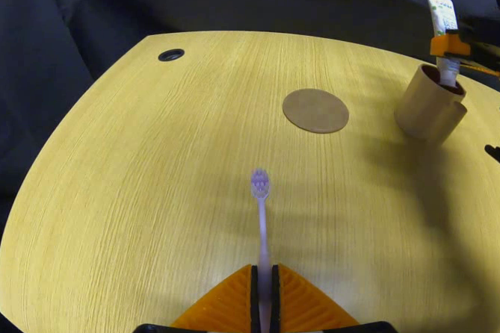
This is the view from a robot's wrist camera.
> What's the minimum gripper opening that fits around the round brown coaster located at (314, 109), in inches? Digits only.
3.4
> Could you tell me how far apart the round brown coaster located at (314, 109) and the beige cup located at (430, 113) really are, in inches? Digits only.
5.9
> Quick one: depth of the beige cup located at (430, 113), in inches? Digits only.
9.2
